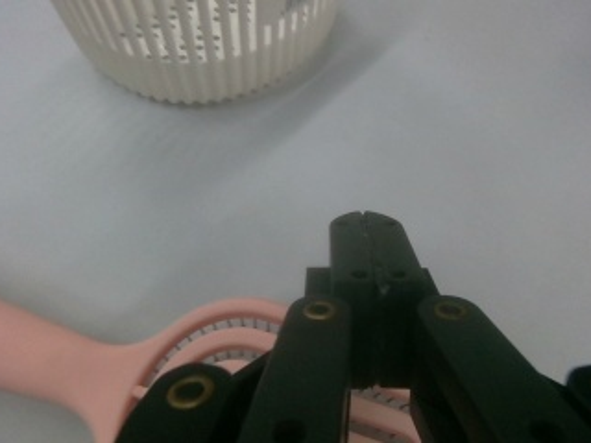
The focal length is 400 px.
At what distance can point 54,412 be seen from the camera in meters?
0.145

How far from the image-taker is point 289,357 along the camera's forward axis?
0.200 ft

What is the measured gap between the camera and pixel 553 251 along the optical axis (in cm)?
18.3

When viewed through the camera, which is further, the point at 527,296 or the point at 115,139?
the point at 115,139

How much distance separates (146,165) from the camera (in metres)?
0.193

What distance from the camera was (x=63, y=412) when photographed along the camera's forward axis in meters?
0.145

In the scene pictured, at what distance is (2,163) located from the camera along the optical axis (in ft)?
0.622

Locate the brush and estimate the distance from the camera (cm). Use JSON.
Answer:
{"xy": [71, 355], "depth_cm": 13.2}

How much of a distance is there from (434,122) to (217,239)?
0.132 meters

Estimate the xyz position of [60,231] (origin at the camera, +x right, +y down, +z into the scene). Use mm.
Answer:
(-99, 4, 176)

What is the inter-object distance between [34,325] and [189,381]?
0.344 feet

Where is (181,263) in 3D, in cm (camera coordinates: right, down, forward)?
(-4.7, 1.7, 17.2)

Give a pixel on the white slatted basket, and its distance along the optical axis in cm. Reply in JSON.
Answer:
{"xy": [198, 47], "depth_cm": 17.4}

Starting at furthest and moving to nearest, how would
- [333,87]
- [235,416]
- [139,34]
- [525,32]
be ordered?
1. [525,32]
2. [333,87]
3. [139,34]
4. [235,416]

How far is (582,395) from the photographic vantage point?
53 millimetres

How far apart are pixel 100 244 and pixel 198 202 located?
1.72 inches

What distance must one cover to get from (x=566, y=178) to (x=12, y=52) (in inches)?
11.83

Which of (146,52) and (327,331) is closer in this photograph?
(327,331)

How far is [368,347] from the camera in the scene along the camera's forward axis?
3.11 inches
